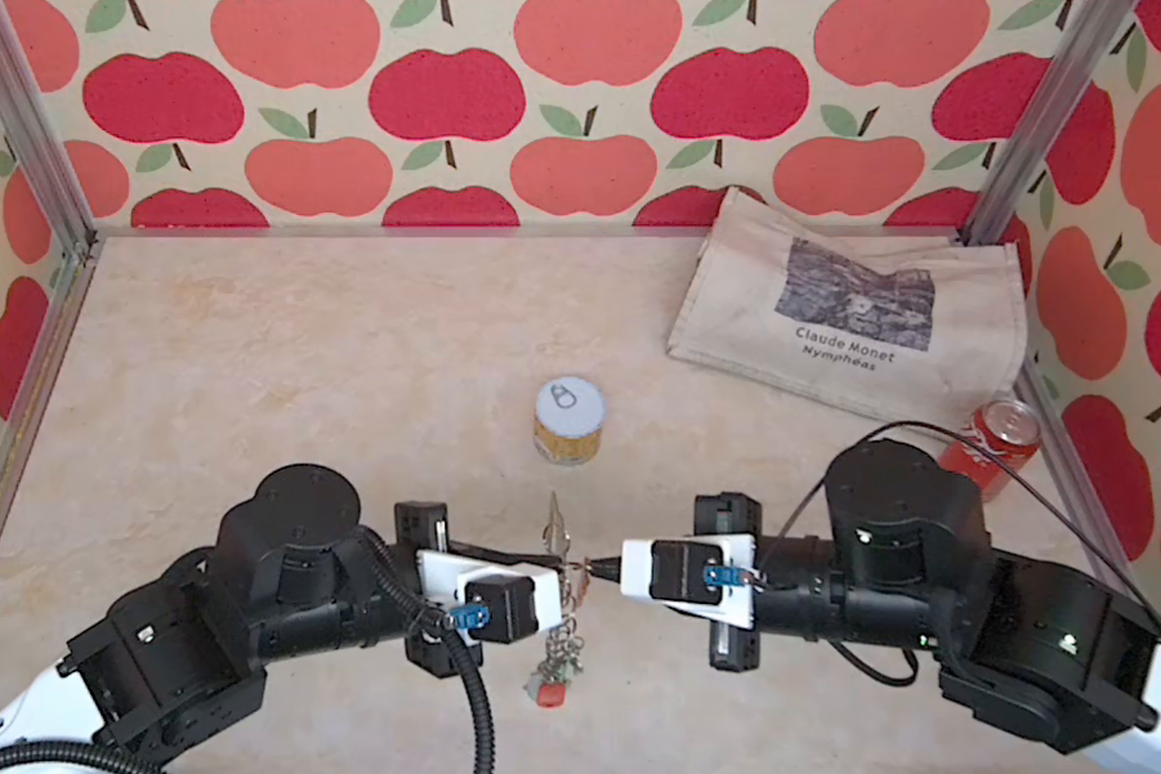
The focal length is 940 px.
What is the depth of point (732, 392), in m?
1.080
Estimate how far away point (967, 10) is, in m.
1.032
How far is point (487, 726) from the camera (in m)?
0.466
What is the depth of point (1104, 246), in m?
1.024
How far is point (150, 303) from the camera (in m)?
1.180
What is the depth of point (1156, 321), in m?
0.955
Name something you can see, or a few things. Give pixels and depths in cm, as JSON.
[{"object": "small round tin can", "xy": [570, 415], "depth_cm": 99.4}, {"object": "beige canvas tote bag", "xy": [910, 332], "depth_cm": 102.1}]
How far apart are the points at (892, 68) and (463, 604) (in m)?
0.886
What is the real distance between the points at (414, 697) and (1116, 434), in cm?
77.5
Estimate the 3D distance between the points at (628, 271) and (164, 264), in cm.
59.8
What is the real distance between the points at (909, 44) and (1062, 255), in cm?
31.1
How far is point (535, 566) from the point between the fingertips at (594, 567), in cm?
9.8
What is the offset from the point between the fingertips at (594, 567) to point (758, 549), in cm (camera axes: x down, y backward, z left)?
-2.8, 6.6, -8.7
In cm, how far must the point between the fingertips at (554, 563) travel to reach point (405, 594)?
11.9
